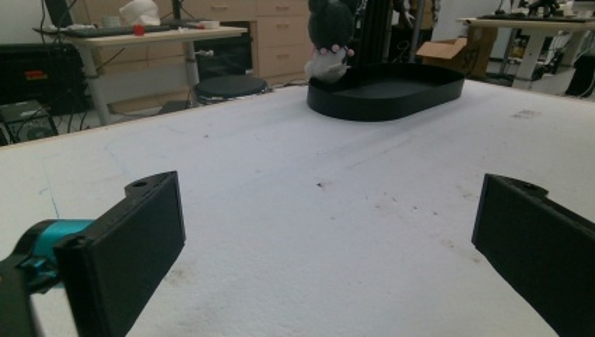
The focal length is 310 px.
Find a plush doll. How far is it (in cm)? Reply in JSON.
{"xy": [331, 24], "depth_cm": 39.0}
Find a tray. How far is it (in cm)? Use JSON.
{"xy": [403, 97], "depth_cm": 38.1}
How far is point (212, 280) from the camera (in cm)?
16.7
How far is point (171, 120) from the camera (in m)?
0.383
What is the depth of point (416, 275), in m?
0.170
